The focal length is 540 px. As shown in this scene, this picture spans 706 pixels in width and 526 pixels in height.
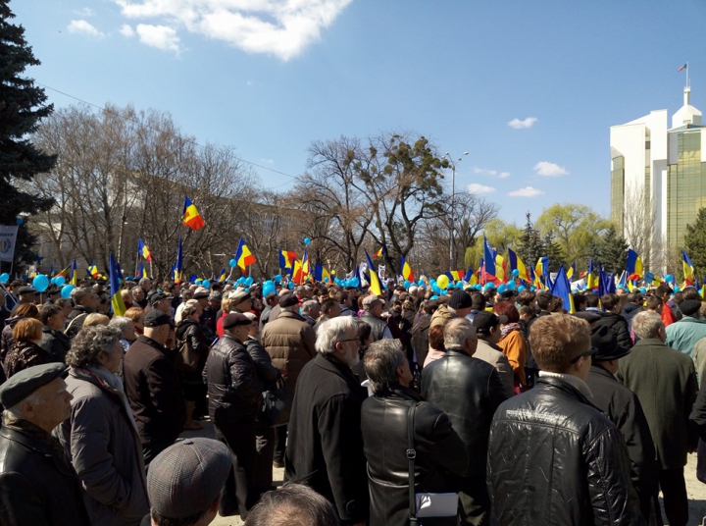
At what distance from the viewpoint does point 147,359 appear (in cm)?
460

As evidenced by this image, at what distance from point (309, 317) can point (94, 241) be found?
34406 mm

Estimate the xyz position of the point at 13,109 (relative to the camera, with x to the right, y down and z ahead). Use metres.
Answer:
(-11.79, -5.32, 18.70)

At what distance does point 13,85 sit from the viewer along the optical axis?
65.0ft

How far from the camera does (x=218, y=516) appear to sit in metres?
5.40

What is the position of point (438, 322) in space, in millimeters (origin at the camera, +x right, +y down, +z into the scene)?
(1028, 711, 6461)

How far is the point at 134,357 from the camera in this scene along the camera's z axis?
4707mm

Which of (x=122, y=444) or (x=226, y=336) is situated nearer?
(x=122, y=444)

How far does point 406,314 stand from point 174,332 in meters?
4.52

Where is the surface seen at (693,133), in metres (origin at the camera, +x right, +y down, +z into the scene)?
(44.21, -16.73, 69.94)

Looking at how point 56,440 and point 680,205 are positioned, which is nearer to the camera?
point 56,440

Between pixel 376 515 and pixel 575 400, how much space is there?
4.89 ft

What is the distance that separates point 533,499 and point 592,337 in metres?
1.51

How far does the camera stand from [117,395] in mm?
3420

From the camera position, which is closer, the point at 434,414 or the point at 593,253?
the point at 434,414

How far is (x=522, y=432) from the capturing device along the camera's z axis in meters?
2.56

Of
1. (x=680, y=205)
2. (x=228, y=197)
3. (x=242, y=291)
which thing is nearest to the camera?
(x=242, y=291)

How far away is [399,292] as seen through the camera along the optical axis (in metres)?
14.2

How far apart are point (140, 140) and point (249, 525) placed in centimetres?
3486

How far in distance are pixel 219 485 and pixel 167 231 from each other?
111 ft

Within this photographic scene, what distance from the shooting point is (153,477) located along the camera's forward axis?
1.68 m

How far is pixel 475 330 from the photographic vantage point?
4184 millimetres

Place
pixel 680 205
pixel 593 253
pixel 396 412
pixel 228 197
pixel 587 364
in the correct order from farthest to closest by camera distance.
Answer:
1. pixel 680 205
2. pixel 593 253
3. pixel 228 197
4. pixel 396 412
5. pixel 587 364
